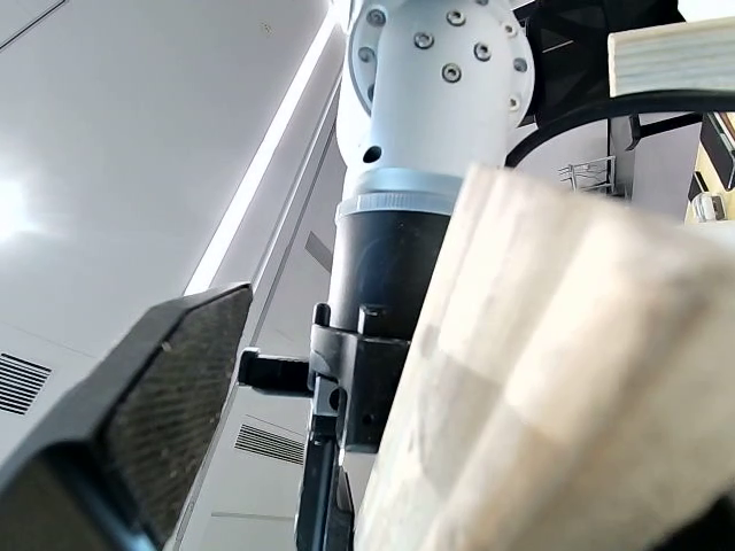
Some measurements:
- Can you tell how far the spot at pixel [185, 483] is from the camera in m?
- 0.068 meters
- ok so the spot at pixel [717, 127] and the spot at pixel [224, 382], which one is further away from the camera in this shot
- the spot at pixel [717, 127]
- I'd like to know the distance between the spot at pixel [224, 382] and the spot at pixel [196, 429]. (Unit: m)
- 0.014 meters
